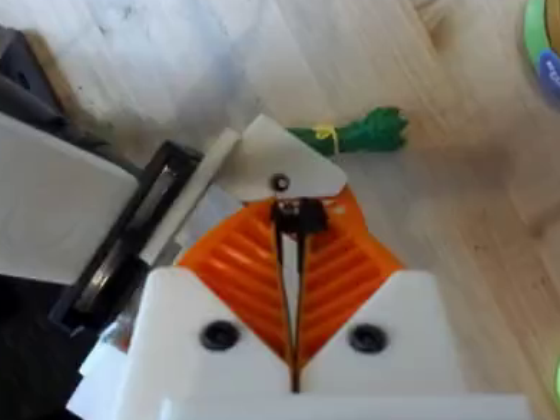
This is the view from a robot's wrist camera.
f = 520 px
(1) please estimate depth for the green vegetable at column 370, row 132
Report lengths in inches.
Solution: about 15.6 inches
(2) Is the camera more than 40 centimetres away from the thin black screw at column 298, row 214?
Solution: no
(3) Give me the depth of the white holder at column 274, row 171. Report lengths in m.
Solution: about 0.240 metres
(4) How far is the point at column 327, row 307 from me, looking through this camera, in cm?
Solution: about 15.2 centimetres
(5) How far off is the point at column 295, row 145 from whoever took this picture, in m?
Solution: about 0.242 metres
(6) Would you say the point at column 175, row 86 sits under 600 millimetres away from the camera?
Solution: yes
